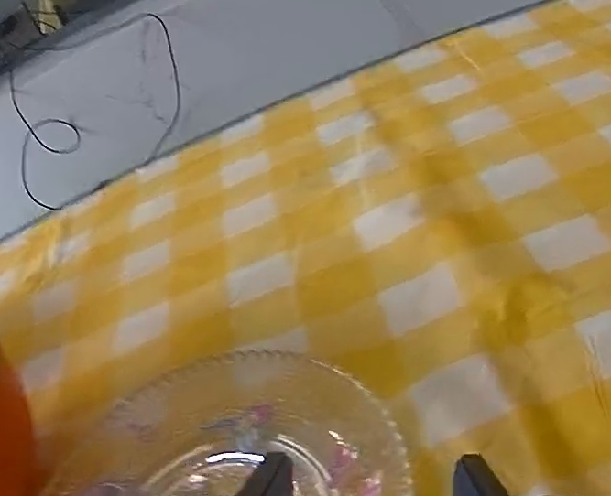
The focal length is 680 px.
### Please tell me whether the spot at 583,363 or the spot at 201,334 is farther from the camera. Answer in JSON.
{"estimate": "spot at 201,334"}

### How far from the camera would you say the spot at 137,355 is in inches? Answer in JSON.
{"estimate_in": 12.7}

### Pick the nearer of the spot at 81,265 and the spot at 560,144. Answer in JSON.
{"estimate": "spot at 560,144"}

### As seen in the photo, which lies farther from the camera: the spot at 164,124 or the spot at 407,293? Answer in JSON.
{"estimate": "spot at 164,124"}

### How far is the spot at 407,293 located from the spot at 164,124 in inches? Answer in JSON.
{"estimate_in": 51.9}

